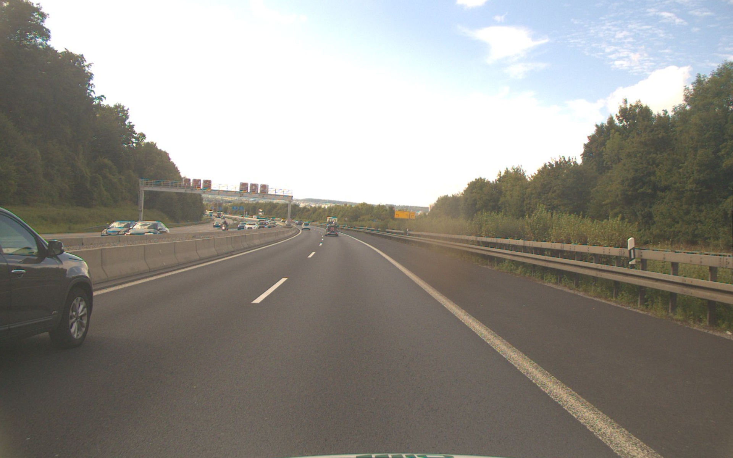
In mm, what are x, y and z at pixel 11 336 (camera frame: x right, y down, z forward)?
(-3564, 1047, 6084)

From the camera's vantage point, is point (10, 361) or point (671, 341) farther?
point (671, 341)

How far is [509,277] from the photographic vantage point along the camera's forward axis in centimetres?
1903

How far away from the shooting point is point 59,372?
6351 millimetres

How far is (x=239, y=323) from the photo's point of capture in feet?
31.7

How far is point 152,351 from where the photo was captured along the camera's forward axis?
24.4 feet

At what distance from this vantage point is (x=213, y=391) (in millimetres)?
5695

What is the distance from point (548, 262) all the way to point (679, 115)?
125 ft

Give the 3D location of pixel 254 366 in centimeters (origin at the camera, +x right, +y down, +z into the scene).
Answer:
(-129, 148, 676)

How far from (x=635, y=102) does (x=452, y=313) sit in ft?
252

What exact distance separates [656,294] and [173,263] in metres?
16.4

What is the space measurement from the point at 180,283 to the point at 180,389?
10.7 m

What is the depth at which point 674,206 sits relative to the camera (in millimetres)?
50348

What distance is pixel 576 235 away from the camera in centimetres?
1854

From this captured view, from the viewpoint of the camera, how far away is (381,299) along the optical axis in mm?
12949

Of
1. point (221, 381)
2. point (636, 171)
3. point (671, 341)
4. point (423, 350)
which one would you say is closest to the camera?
point (221, 381)

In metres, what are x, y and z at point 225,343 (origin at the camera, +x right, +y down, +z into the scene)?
(-1.92, 1.48, 8.08)

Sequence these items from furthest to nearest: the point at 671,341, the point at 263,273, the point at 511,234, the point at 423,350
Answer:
the point at 511,234
the point at 263,273
the point at 671,341
the point at 423,350

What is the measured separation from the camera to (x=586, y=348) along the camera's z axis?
7.95 meters

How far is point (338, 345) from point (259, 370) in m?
1.62

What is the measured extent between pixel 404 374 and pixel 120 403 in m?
2.73

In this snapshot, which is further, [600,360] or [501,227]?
[501,227]

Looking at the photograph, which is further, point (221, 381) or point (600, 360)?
point (600, 360)
